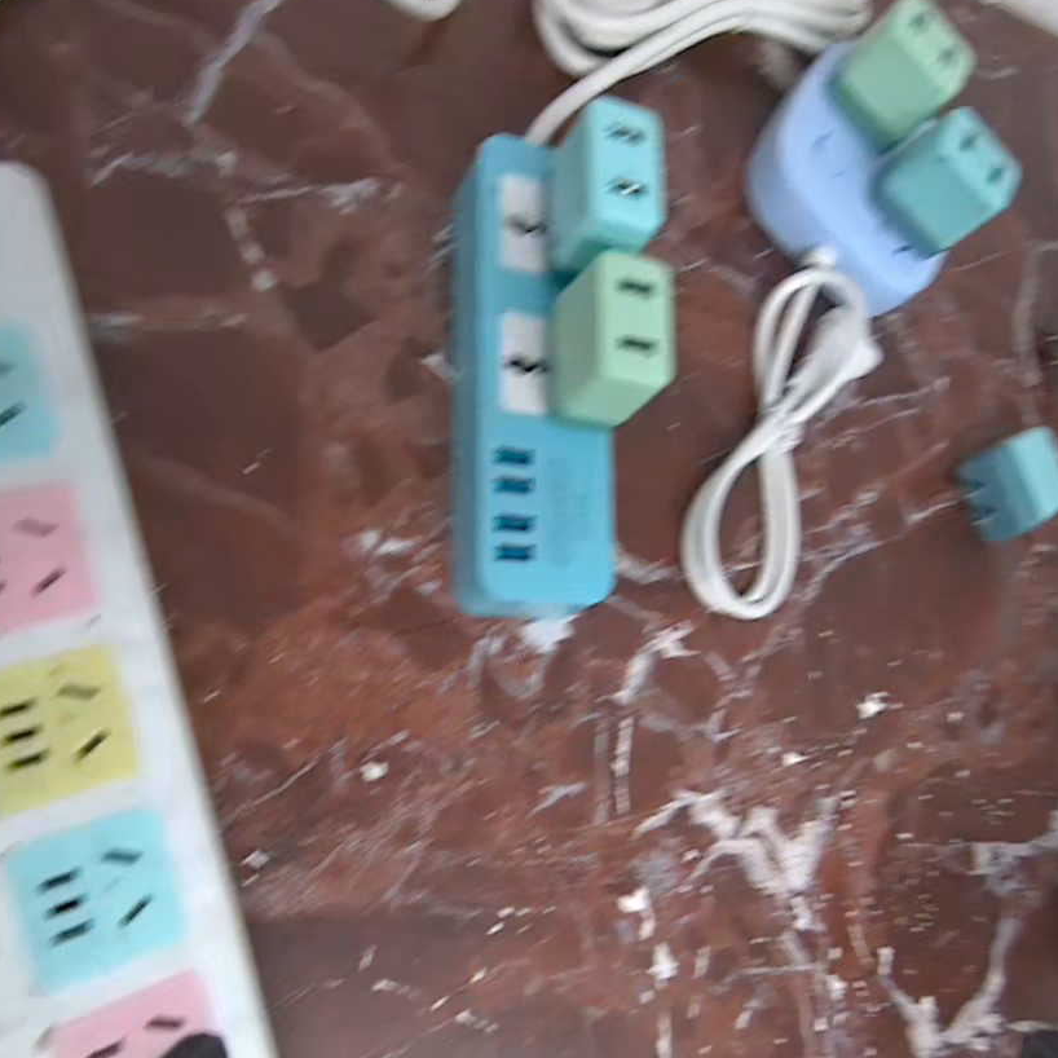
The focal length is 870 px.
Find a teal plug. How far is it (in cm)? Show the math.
Position in the image: (952, 175)
Opposite edges: (912, 138), (982, 224)
Size in pixels = sqrt((982 - 912)**2 + (224 - 138)**2) = 111 px
Real size ~ 4.6 cm
Distance = focal length * real size / size in pixels = 870 * 4.6 / 111 = 36.1 cm
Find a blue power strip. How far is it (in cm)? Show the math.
Position in the image: (529, 471)
Opposite edges: (527, 142), (534, 615)
Size in pixels = sqrt((534 - 527)**2 + (615 - 142)**2) = 473 px
Real size ~ 16.2 cm
Distance = focal length * real size / size in pixels = 870 * 16.2 / 473 = 29.8 cm
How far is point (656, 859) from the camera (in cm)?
33.0
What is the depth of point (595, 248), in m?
0.291
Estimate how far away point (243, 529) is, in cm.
28.2
